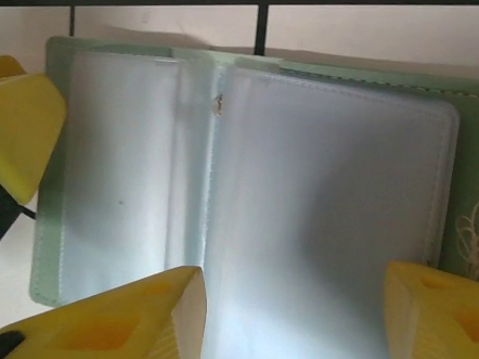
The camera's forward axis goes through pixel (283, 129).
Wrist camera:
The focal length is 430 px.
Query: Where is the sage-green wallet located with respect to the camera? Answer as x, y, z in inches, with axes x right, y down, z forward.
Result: (0.0, 0.5, 4.4)
